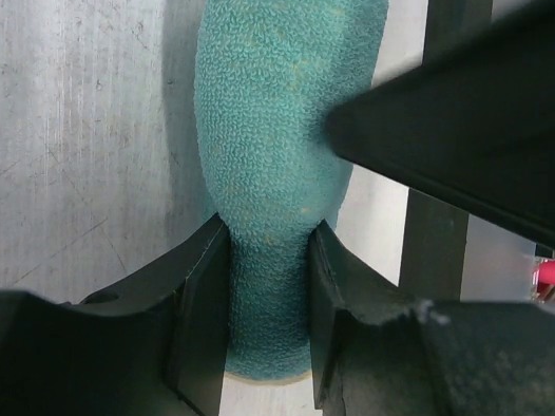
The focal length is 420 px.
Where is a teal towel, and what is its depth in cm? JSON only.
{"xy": [291, 29], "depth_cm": 10.6}
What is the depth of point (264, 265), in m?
0.118
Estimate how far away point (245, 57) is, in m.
0.108
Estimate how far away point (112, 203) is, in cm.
12.8
